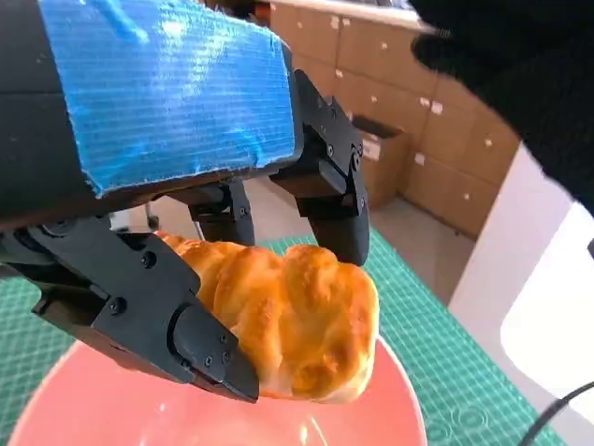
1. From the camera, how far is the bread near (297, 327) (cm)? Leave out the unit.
12.0
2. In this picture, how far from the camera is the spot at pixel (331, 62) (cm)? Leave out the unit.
209.6
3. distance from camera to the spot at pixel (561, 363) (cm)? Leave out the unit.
89.6
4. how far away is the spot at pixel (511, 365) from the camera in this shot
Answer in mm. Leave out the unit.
995
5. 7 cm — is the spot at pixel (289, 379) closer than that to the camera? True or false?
false
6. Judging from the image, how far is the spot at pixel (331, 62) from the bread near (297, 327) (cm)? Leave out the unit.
220.2
